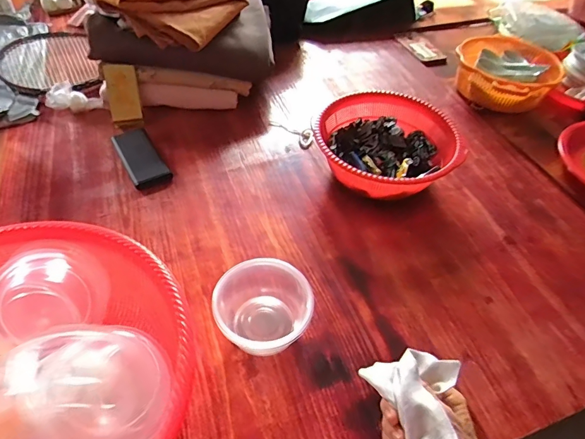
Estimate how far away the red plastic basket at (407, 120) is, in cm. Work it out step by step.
Edges: (317, 145), (465, 145)
True size ~ 25.0 cm
Size in pixels = 465 - 317 = 148 px
Focal length ~ 410 px
Depth = focal length * true size / size in pixels = 410 * 25.0 / 148 = 69.3 cm
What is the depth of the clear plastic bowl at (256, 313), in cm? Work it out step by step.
Edges: (211, 305), (314, 305)
True size ~ 12.7 cm
Size in pixels = 314 - 211 = 103 px
Depth = focal length * true size / size in pixels = 410 * 12.7 / 103 = 50.6 cm
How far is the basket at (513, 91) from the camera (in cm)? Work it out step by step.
Edges: (455, 75), (564, 74)
True size ~ 23.5 cm
Size in pixels = sqrt((564 - 455)**2 + (75 - 74)**2) = 109 px
Depth = focal length * true size / size in pixels = 410 * 23.5 / 109 = 88.4 cm
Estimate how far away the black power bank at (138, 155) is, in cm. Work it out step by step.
Edges: (128, 130), (155, 185)
True size ~ 10.7 cm
Size in pixels = sqrt((155 - 128)**2 + (185 - 130)**2) = 61 px
Depth = focal length * true size / size in pixels = 410 * 10.7 / 61 = 71.9 cm
